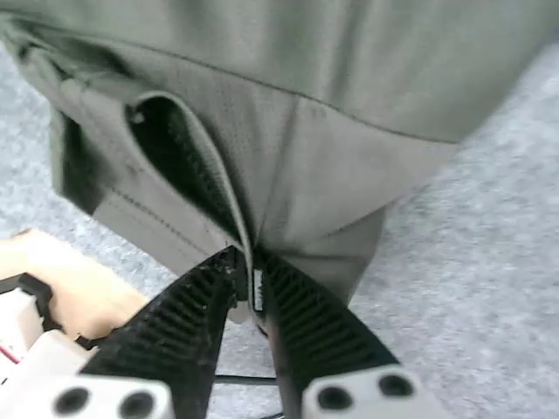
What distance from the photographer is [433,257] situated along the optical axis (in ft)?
0.521

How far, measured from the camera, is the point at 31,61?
0.128m

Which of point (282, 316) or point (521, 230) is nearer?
point (282, 316)

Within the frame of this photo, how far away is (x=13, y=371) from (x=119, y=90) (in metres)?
0.150

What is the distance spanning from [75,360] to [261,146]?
133 millimetres

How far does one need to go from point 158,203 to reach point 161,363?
79 millimetres

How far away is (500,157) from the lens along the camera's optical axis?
135 millimetres

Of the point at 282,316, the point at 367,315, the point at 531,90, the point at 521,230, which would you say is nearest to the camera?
the point at 282,316

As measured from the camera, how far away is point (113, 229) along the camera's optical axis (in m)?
0.164

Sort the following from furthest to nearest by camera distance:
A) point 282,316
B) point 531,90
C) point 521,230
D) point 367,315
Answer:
point 367,315, point 521,230, point 531,90, point 282,316

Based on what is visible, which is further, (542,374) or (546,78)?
(542,374)

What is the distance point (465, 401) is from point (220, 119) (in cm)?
18.5

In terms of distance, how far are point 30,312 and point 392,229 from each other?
17.5 cm

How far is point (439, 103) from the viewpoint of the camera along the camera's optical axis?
118mm

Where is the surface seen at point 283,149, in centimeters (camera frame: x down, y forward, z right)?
(-1.8, 13.2, 0.3)

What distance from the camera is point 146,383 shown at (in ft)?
0.250

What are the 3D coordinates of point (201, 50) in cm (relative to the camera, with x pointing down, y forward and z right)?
(-4.7, 12.2, -2.2)

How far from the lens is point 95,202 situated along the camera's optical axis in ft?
0.509

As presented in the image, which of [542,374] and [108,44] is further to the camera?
[542,374]

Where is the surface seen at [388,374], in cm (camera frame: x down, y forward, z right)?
(3.4, 7.9, 2.2)

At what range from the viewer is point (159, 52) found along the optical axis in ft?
0.408

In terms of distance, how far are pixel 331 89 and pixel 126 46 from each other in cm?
6.6

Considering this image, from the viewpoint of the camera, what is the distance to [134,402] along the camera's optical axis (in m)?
0.073
